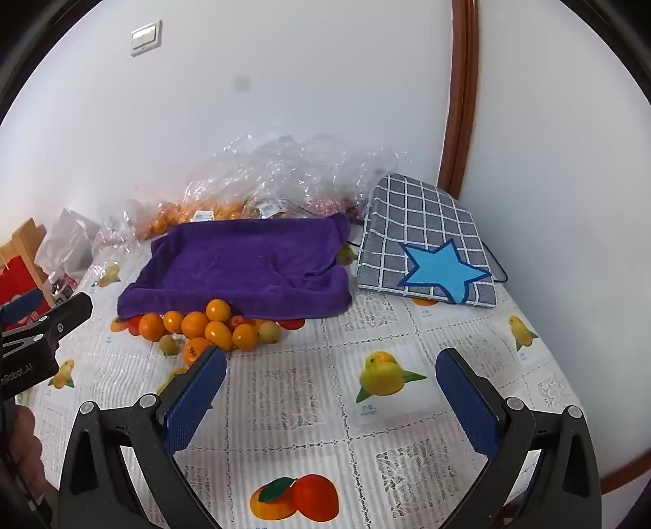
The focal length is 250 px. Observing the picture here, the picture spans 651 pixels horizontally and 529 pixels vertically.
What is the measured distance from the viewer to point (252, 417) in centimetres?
22.4

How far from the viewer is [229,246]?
1.481 ft

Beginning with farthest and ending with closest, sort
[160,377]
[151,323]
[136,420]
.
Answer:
[151,323] → [160,377] → [136,420]

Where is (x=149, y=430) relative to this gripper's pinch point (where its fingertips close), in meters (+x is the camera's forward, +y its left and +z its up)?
(-0.081, 0.054, -0.008)

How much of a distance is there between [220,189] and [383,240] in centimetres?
38.6

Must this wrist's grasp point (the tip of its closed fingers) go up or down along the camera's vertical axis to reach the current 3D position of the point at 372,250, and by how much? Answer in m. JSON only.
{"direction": "up", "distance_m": 0.082}

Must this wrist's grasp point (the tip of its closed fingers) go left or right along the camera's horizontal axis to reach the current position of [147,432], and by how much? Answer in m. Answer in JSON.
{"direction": "left", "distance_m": 0.054}

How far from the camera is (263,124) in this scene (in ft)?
1.65

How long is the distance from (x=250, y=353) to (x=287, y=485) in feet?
0.54

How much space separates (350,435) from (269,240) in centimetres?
36.4

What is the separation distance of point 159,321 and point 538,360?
0.55 metres

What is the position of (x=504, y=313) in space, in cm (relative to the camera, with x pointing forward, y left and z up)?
(34.1, -28.9, -6.1)

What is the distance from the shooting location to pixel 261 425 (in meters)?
0.22

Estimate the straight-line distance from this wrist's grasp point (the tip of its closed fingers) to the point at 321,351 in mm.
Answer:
176

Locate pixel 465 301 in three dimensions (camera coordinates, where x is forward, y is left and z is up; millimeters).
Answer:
(343, -206, -38)

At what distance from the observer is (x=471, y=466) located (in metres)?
0.17

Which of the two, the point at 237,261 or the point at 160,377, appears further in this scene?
the point at 237,261

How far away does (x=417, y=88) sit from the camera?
0.48m

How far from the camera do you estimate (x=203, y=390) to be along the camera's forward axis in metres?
0.08

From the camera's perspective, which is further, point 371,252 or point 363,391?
point 371,252

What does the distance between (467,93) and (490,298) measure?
0.54 meters

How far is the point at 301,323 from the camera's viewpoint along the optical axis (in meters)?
0.33

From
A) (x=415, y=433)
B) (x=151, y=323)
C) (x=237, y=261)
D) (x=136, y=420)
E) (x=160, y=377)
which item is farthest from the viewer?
(x=237, y=261)

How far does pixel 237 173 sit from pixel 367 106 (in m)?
0.36

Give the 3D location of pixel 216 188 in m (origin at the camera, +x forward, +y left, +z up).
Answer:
(0.518, 0.266, 0.206)

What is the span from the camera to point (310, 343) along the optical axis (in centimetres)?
30.4
